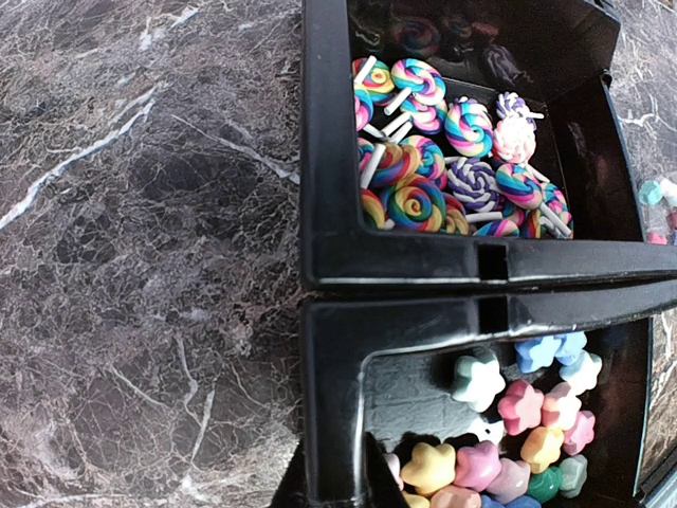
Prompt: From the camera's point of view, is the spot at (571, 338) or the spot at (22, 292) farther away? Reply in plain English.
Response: Farther: the spot at (22, 292)

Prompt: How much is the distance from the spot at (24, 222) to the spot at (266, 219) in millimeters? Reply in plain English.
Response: Roughly 147 millimeters in a straight line.

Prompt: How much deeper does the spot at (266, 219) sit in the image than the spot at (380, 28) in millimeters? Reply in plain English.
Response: Looks like 49 millimeters.

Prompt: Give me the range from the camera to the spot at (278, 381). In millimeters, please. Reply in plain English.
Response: Somewhere near 177 millimeters.

